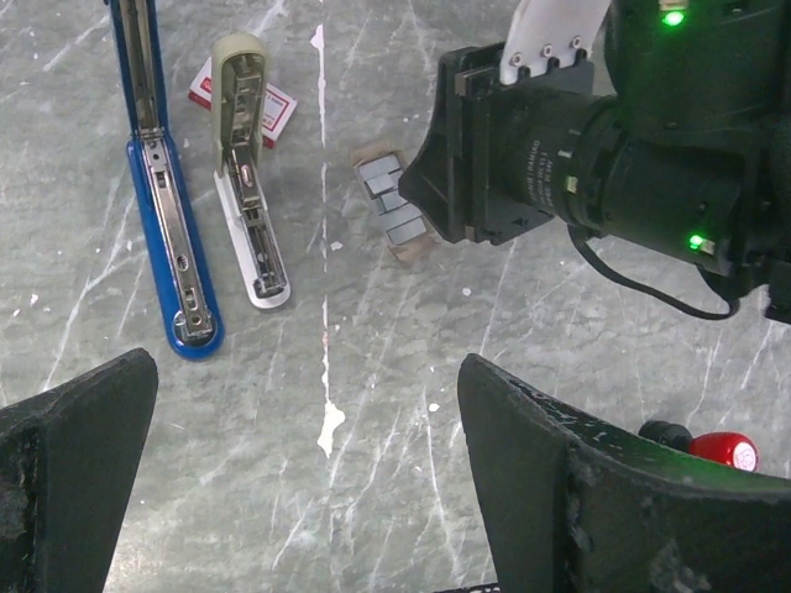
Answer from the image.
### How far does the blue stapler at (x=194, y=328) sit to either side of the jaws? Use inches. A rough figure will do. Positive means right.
-3

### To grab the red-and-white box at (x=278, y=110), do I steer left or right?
left

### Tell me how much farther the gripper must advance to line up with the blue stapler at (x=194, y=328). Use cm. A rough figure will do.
11

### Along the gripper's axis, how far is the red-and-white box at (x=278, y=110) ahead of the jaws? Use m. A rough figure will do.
0.26

